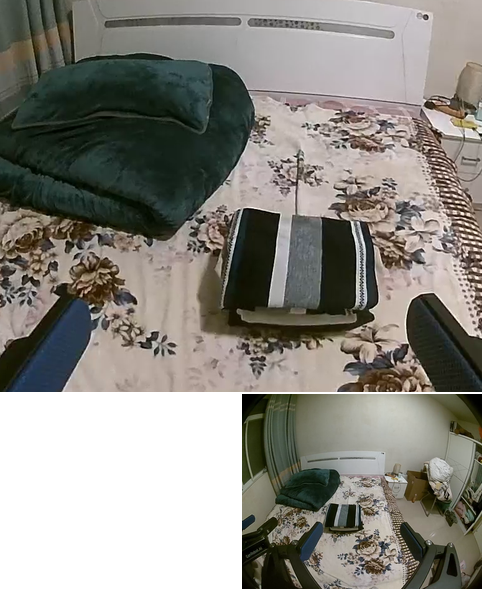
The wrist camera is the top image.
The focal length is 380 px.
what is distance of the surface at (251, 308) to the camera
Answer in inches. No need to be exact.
approx. 27 in
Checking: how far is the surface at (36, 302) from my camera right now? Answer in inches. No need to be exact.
approx. 29 in
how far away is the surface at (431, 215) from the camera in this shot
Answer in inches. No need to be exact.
approx. 39 in
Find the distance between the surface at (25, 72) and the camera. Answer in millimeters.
approx. 1462 mm
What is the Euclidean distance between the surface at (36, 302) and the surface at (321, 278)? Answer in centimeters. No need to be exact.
approx. 62 cm
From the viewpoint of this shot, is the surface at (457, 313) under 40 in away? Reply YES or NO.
YES
